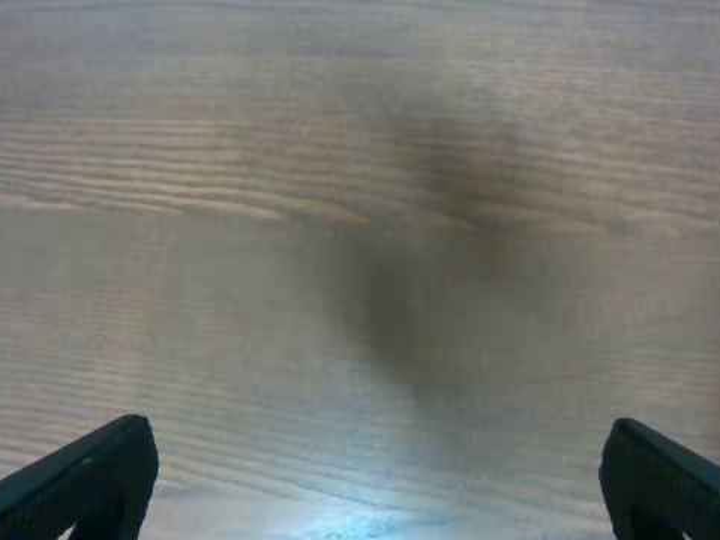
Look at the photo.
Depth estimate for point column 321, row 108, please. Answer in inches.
about 14.8 inches
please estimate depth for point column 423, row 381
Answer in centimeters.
about 30.2 centimeters
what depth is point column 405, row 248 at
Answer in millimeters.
about 332 millimeters
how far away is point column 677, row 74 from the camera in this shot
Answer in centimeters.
about 35.1 centimeters
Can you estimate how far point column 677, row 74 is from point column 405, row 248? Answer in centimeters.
about 24.3 centimeters
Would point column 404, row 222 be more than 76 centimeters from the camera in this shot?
no
